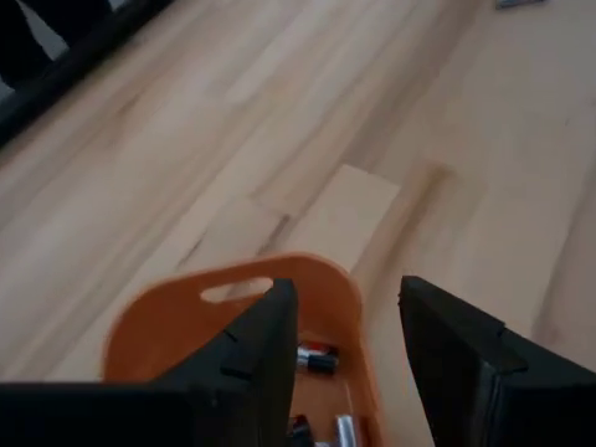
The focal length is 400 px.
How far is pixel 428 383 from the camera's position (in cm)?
8.4

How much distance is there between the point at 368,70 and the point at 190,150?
5.83 inches

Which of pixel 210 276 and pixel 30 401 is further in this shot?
pixel 210 276

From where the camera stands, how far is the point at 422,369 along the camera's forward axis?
3.42 inches

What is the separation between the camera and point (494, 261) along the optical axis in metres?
0.21

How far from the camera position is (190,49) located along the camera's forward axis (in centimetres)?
35.9

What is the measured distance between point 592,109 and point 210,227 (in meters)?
0.26

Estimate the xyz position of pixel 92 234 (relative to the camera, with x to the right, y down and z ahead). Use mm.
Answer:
(-136, 7, 268)

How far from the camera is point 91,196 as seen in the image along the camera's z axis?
0.935 feet

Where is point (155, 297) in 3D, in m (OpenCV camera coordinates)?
(-0.059, 0.031, 0.168)

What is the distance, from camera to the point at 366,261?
0.744 feet

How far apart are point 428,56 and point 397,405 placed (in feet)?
0.82

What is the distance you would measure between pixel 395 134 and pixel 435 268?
0.329 ft

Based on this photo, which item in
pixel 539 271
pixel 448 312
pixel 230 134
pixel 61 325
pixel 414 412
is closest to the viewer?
pixel 448 312

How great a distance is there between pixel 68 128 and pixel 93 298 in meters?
0.16

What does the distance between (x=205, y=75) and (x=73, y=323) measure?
21.5 cm

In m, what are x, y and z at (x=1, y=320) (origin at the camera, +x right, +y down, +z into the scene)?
(-0.179, 0.059, 0.244)

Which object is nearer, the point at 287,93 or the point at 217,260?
the point at 217,260

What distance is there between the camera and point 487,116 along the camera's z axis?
26.8 centimetres

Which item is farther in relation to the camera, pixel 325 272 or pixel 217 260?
pixel 217 260

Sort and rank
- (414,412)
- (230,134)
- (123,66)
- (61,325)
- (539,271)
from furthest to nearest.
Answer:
(123,66) → (230,134) → (61,325) → (539,271) → (414,412)

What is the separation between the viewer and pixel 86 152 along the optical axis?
31.0cm

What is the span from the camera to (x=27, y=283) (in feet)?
0.84
